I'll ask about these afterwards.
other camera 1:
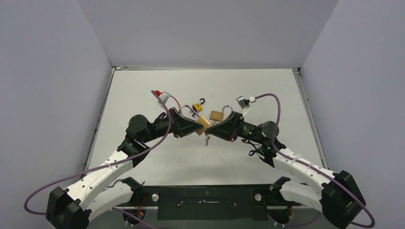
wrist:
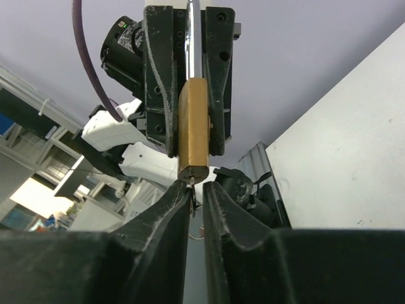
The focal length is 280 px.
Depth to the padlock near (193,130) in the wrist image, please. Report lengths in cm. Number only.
13.1

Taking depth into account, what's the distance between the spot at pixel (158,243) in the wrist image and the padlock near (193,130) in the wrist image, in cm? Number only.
7.4

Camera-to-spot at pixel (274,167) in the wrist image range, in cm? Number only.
67.5

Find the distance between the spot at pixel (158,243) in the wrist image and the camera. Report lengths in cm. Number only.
6.5

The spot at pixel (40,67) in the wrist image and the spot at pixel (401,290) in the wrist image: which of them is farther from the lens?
spot at pixel (40,67) in the wrist image

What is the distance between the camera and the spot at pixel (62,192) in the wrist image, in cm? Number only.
101.1

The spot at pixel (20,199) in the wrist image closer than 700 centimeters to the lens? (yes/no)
Yes

